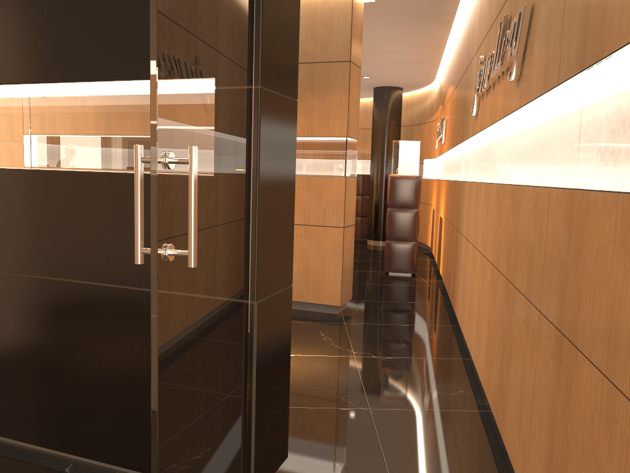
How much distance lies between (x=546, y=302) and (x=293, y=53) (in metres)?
1.52

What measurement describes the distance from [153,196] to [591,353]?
1.35m

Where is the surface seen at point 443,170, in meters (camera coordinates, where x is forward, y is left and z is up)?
(8.27, -1.95, 1.00)

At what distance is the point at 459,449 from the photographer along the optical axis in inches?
117

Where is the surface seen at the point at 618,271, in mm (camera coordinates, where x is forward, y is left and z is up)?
(1473, -820, -94)

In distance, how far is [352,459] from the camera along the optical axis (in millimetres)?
2845

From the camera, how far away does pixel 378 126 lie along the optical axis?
1139cm

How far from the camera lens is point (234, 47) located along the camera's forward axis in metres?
1.91

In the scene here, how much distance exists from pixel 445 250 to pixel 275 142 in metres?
5.18

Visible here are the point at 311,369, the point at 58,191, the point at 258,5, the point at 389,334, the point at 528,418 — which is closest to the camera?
the point at 258,5

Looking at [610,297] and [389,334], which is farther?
[389,334]

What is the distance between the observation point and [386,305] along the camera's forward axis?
20.5 ft

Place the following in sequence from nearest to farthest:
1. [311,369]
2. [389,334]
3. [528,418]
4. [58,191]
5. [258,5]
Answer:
[258,5] < [528,418] < [58,191] < [311,369] < [389,334]

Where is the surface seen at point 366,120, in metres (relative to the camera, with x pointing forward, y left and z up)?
(13.21, -1.24, 2.81)

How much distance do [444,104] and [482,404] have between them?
20.3 feet

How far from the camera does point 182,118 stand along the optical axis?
1.50m

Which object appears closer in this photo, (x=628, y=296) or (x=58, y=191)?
(x=628, y=296)

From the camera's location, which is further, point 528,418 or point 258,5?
point 528,418

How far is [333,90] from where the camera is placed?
5.52 m

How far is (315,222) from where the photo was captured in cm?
573

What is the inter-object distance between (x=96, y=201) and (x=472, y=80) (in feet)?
12.5

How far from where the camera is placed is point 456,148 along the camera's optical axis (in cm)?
636

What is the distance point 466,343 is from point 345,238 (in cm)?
161
